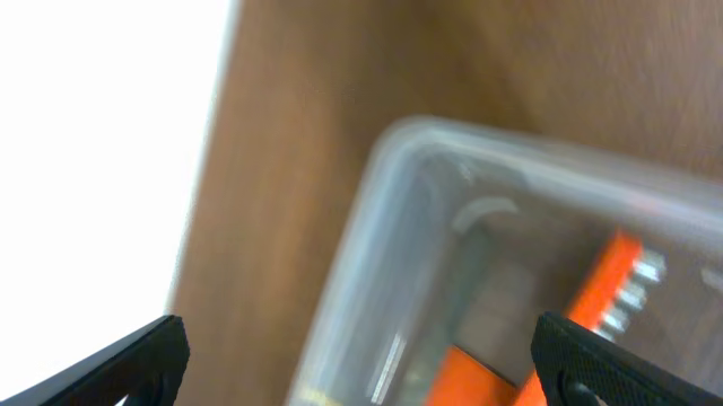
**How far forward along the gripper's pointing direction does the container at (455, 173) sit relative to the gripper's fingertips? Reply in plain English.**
0.150 m ahead.

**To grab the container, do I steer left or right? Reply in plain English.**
Pretty sure it's right.

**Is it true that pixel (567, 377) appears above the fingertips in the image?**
No.

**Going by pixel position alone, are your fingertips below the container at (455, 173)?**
Yes.

